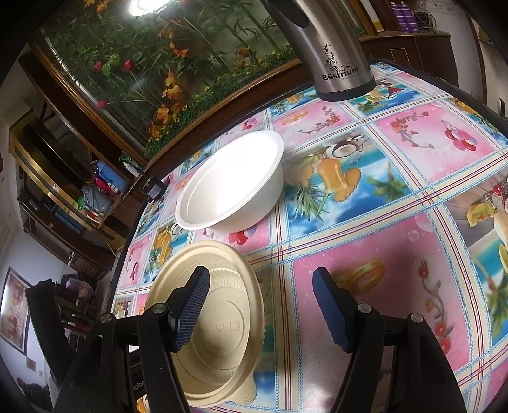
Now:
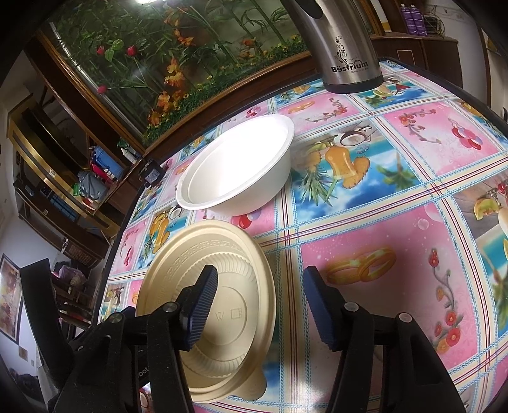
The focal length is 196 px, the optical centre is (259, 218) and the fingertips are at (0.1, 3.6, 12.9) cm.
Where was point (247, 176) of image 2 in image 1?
[242, 194]
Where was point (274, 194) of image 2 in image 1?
[269, 210]
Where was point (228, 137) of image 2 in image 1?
[222, 154]
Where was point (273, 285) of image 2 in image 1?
[261, 299]
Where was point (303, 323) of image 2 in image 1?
[295, 334]
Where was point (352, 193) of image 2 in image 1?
[343, 206]
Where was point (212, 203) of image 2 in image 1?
[210, 223]
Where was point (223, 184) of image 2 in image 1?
[220, 202]
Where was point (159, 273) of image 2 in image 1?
[162, 288]
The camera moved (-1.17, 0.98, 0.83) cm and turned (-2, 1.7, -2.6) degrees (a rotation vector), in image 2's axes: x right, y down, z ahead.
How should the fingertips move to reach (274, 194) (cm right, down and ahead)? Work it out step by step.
Same point in image 1: (269, 210)
Lens distortion: too large to triangulate
Depth ≈ 19.5 cm
Right of the camera = (x - centre x) × depth / focal length = (274 - 259) × 19.5 / 196 = 1.5 cm
Down from the camera = (y - centre y) × depth / focal length = (194 - 218) × 19.5 / 196 = -2.4 cm
From the fingertips = (right, down, depth) - fingertips = (1.5, -2.4, 19.5) - (0.1, 3.6, 12.9) = (1.4, -6.0, 6.6) cm
Between the fingers? no
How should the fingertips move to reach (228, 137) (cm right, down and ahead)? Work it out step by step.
Same point in image 1: (222, 154)
Lens distortion: small
Without the rotation = (222, 154) rotated by (2, -1.7, 2.6) degrees = (219, 144)
Disparity in x = 219 - 228 = -9 px, too small to triangulate
Depth ≈ 25.4 cm
Right of the camera ≈ -4.3 cm
Down from the camera ≈ -11.4 cm
From the fingertips = (right, down, depth) - fingertips = (-4.3, -11.4, 25.4) - (0.1, 3.6, 12.9) = (-4.4, -15.0, 12.5) cm
Between the fingers? no
